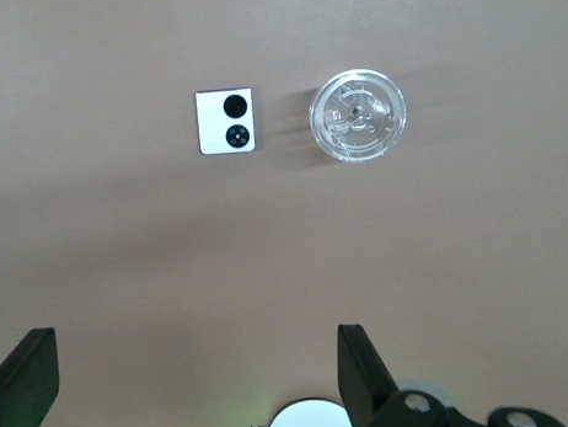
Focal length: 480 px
Operator: Please tell me the depth of the phone at (226,121) as seen from the camera. Give it in millimeters. Leave out the unit.
Robot: 645
Operator: I need the width of the phone at (226,121). Give it in millimeters. Leave out the unit.
Robot: 77
